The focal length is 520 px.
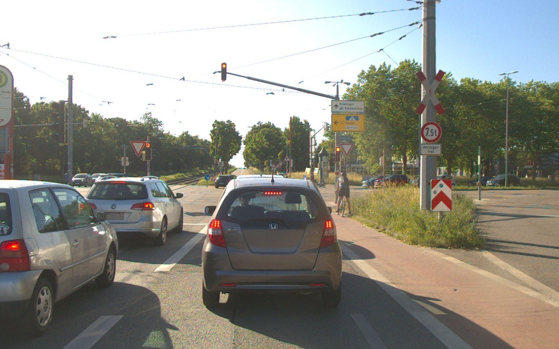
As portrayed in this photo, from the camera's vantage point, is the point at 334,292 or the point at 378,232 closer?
the point at 334,292

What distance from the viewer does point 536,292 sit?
7.32 meters

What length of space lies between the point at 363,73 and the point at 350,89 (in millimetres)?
3105

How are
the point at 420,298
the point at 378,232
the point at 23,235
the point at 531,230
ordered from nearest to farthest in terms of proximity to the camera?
the point at 23,235 → the point at 420,298 → the point at 378,232 → the point at 531,230

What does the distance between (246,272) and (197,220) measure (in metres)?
13.1

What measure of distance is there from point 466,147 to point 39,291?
80.0 metres

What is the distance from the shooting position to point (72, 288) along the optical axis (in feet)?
19.0

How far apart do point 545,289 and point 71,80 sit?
12.3m

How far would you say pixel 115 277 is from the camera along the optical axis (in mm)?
7444

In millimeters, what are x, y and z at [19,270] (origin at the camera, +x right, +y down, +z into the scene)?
(-2387, 840, 4783)

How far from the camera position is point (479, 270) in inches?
353

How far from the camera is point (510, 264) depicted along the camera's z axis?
970 centimetres

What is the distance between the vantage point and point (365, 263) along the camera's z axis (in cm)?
951

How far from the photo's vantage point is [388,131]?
7517 cm

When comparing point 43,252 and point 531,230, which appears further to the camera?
point 531,230

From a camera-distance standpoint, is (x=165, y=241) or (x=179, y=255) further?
(x=165, y=241)

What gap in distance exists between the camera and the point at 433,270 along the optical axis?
29.4ft

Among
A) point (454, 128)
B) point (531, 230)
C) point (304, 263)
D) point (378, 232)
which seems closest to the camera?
point (304, 263)

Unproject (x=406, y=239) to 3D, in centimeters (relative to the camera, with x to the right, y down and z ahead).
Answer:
(324, 158, 1328)

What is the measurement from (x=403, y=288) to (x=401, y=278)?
76 cm

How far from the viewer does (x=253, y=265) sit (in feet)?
19.1

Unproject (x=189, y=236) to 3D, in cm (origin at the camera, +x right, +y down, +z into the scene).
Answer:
(-238, 154, 1373)

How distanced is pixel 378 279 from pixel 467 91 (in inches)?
3050
